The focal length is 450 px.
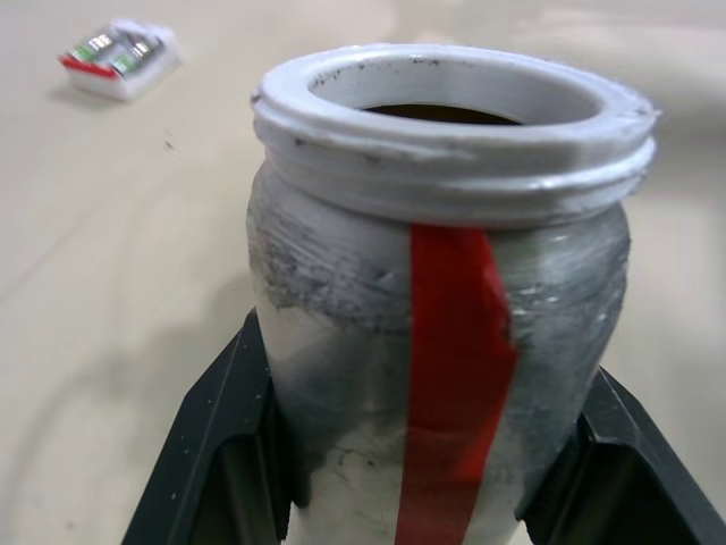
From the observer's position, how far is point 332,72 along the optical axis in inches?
2.45

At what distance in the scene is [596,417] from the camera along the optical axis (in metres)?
0.062

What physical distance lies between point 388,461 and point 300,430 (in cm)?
1.3

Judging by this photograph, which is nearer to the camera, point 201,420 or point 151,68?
point 201,420

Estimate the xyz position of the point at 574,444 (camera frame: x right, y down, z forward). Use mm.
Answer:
(29, 23, 61)

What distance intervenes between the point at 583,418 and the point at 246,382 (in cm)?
4.8

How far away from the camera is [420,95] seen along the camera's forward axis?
68mm

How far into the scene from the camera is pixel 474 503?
61mm

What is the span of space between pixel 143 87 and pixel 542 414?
1.361 ft

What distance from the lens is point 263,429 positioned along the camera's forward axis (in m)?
0.060

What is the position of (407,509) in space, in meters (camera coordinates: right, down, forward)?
(0.006, 0.032, 0.061)

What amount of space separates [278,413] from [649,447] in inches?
2.01

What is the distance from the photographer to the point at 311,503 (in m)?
0.068

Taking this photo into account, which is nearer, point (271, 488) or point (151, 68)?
point (271, 488)

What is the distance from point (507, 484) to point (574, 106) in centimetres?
5.2

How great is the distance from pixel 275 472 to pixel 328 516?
0.011m

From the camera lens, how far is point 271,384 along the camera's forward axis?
66 millimetres

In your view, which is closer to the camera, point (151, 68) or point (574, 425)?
point (574, 425)

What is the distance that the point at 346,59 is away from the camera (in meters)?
0.064

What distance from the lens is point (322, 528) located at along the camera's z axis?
7.0 cm

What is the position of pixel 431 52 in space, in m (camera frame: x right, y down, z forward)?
(0.010, -0.033, 0.066)
